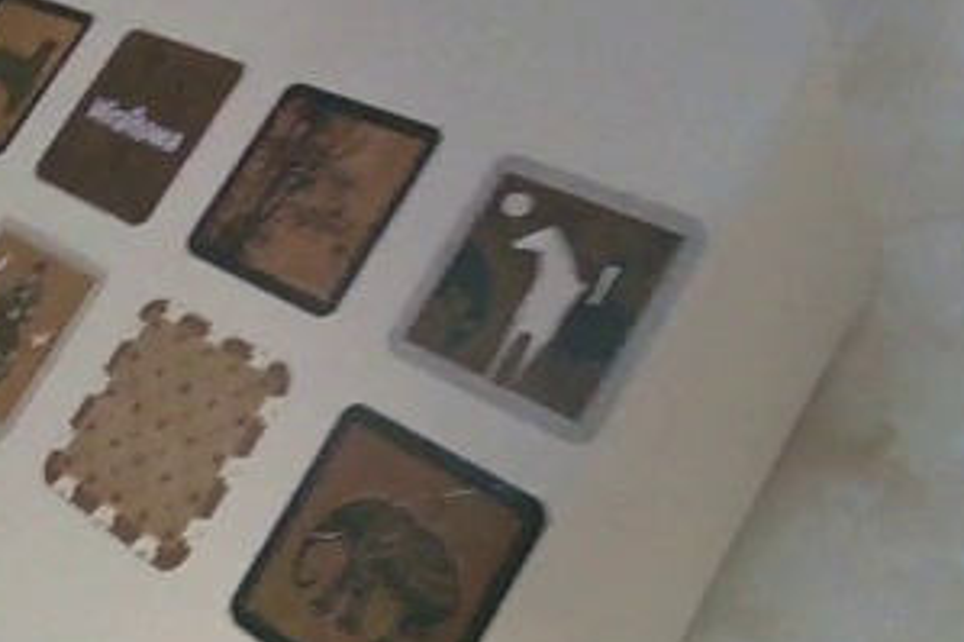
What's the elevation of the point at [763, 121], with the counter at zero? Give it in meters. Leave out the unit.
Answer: 0.083
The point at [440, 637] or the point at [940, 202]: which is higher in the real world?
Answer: point at [440, 637]
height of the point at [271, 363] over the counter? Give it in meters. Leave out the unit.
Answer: 0.085
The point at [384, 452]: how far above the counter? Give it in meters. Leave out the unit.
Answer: 0.085
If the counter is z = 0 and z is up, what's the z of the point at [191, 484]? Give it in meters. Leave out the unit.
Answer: 0.085
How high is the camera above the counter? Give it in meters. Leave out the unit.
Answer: 0.251
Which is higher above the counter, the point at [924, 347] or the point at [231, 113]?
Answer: point at [231, 113]
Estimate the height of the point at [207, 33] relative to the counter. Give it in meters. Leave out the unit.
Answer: 0.085
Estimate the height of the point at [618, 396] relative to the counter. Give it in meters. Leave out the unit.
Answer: 0.083
